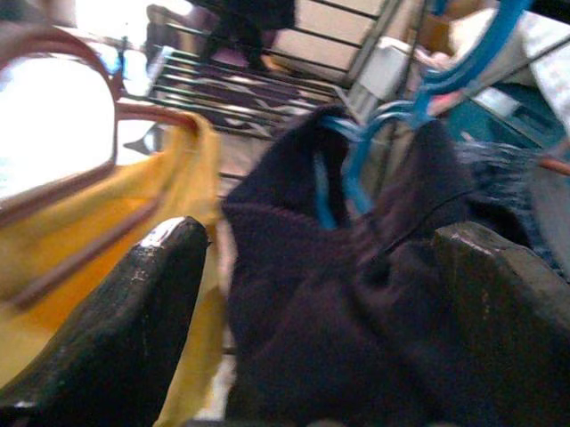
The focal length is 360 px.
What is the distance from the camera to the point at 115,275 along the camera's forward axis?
0.069 metres

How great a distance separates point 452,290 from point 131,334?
7.6 cm

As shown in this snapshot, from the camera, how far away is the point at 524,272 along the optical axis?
0.229 ft

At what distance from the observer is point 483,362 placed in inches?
3.18

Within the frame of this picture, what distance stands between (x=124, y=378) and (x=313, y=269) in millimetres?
124

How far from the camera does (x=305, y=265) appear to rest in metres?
0.180

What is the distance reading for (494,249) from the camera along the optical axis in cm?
7.8

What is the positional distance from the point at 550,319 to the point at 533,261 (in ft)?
0.052

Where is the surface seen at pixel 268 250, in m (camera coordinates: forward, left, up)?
(0.185, 0.009, -0.021)

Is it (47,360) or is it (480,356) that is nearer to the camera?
(47,360)

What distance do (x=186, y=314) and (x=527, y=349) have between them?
7.2 centimetres

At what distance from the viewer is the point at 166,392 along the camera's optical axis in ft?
0.255

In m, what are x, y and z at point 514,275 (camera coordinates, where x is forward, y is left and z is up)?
(0.070, -0.044, -0.013)

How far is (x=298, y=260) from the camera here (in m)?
0.181

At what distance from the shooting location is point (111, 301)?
6.2 centimetres

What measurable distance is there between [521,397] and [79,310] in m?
0.082

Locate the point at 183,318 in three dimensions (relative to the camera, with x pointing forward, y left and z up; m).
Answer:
(0.086, 0.024, -0.026)

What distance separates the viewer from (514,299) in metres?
0.068
